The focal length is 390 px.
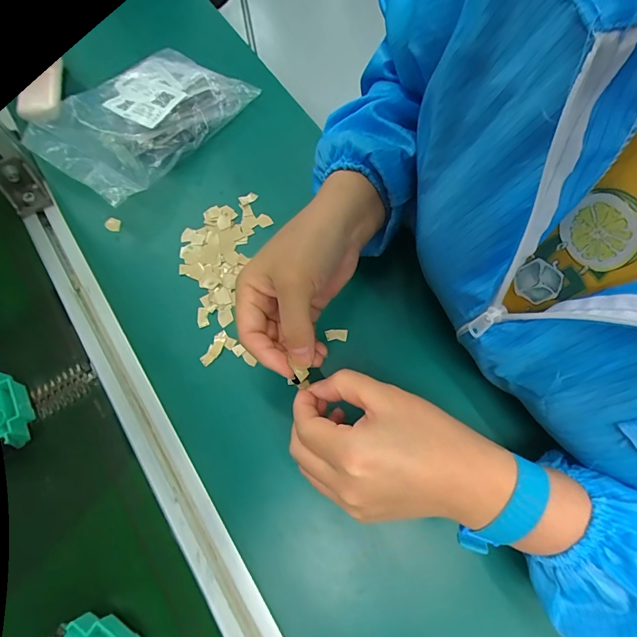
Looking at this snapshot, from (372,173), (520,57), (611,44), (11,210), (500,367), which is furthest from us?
(11,210)

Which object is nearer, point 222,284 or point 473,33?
point 473,33

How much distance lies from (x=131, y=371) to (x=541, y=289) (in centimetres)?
33.6

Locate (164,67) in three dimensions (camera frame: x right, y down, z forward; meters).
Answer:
(-0.171, -0.279, 0.438)

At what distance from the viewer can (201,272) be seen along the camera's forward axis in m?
0.396

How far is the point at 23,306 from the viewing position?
398 mm

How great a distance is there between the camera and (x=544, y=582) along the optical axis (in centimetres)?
25.3

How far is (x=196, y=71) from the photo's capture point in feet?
1.442

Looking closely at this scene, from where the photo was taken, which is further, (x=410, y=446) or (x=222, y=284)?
(x=222, y=284)

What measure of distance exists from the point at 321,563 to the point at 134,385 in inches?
8.77

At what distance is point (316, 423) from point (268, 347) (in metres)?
0.064

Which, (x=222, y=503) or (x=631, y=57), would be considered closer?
(x=631, y=57)

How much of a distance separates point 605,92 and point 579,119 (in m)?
0.012

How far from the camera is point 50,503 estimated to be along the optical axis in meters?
0.339

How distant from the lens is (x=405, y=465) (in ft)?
0.735

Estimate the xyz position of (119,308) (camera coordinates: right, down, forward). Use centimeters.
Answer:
(-19.4, -1.0, 38.4)

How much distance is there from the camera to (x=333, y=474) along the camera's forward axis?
0.232m

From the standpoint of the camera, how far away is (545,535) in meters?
0.238

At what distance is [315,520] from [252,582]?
0.066 metres

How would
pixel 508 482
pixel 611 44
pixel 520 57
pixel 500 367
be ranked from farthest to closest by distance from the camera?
pixel 500 367, pixel 508 482, pixel 520 57, pixel 611 44

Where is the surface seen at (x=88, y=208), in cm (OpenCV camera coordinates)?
(-24.7, -11.8, 42.4)

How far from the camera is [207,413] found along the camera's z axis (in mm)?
357

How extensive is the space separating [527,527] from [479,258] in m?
0.162
